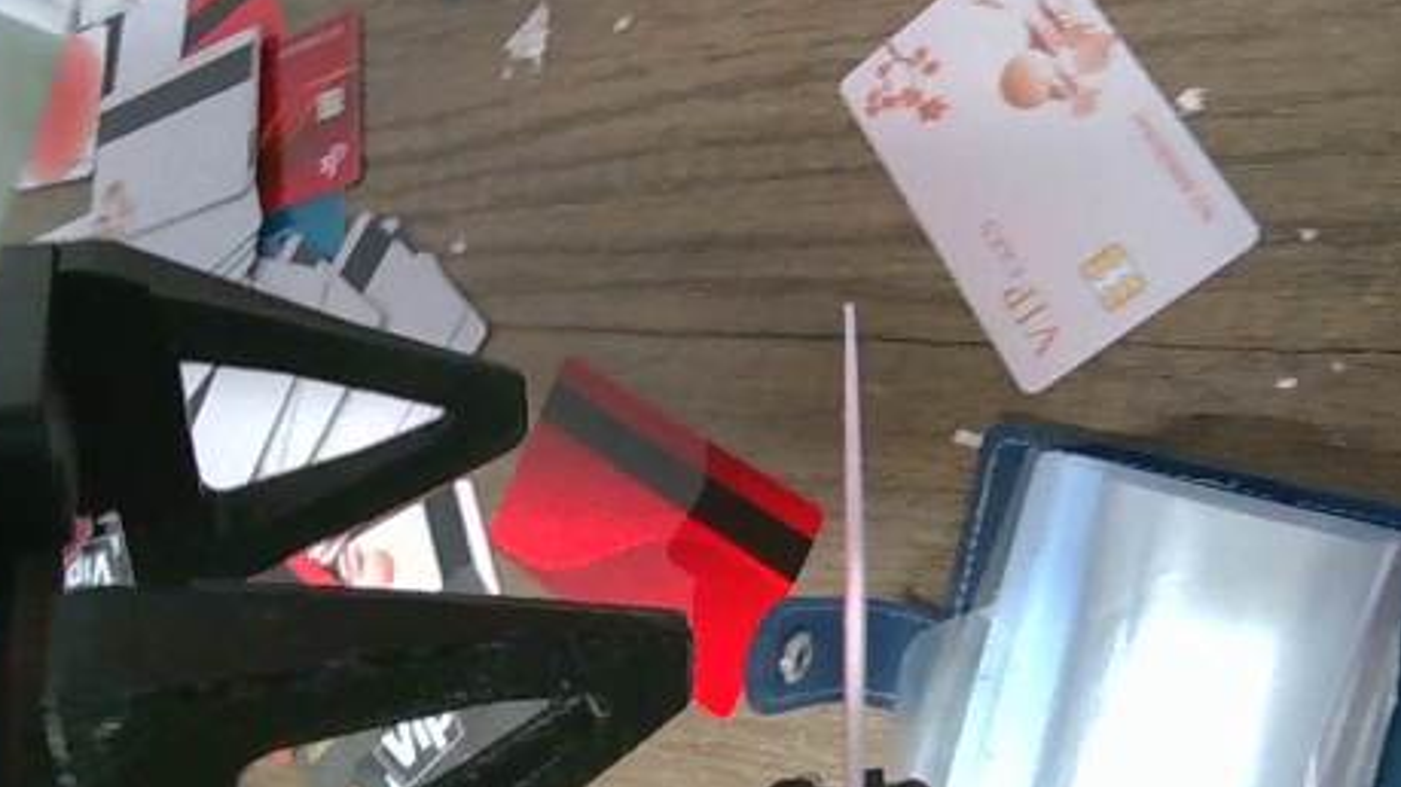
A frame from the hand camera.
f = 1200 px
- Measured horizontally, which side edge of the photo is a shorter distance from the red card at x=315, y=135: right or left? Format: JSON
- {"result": "left"}
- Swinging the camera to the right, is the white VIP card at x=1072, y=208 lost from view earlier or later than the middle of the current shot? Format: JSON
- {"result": "later"}
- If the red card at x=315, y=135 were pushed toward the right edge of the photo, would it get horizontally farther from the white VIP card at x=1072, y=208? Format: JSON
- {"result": "no"}
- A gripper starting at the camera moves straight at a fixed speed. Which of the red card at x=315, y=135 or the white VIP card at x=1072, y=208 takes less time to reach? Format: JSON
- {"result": "the white VIP card"}
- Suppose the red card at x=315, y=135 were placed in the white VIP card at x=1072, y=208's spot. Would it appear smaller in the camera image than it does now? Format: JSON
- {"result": "no"}
